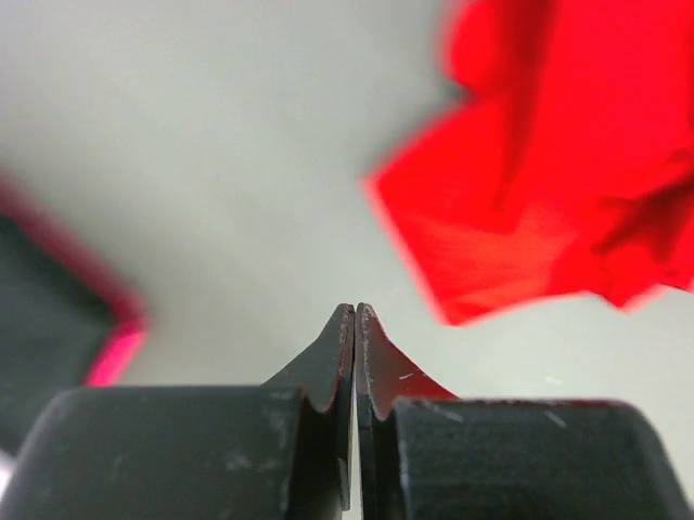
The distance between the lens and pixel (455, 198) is 272 mm.
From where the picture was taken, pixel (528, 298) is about 283 mm away.
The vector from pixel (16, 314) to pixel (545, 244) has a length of 382 mm.
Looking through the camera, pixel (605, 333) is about 283 mm away.
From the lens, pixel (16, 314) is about 315 mm away.
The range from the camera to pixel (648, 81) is 225 mm.
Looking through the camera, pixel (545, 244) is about 268 mm away.
